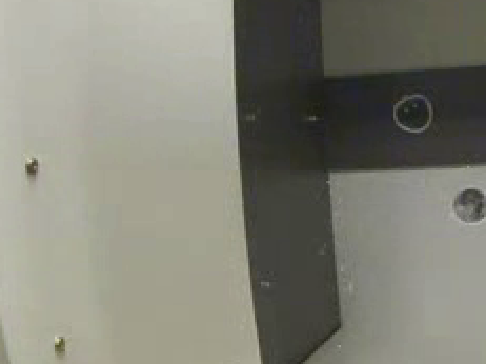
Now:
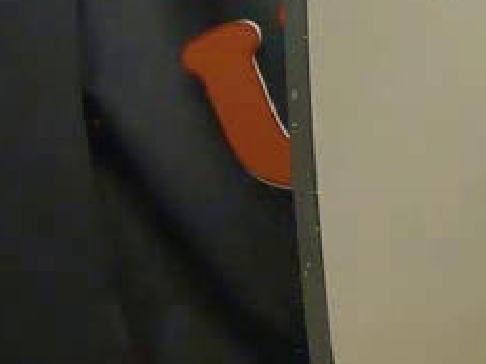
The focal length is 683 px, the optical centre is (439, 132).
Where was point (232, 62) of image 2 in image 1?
hidden
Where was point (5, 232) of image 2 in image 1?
hidden
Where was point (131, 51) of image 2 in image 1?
hidden
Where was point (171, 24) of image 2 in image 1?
hidden
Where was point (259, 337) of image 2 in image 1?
out of view
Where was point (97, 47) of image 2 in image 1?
hidden
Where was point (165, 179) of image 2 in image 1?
hidden
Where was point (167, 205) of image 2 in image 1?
hidden
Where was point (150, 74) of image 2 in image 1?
hidden
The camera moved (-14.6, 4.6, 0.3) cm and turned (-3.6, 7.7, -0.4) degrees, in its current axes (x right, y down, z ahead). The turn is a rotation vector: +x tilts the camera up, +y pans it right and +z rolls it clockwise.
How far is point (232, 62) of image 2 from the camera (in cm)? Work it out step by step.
Match in image 1: hidden, so can't triangulate
Estimated depth: about 103.2 cm
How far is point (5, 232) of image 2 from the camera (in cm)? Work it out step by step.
Match in image 1: hidden, so can't triangulate
Estimated depth: about 79.8 cm
